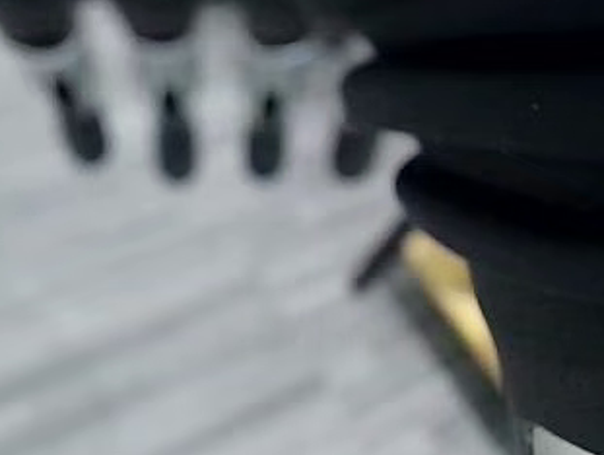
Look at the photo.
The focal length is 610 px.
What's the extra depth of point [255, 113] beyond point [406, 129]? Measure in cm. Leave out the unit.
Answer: 9.0
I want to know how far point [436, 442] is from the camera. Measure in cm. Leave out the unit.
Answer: 60.2
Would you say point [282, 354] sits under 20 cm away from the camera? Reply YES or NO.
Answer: NO.
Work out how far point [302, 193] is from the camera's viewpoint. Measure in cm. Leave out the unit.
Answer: 70.0
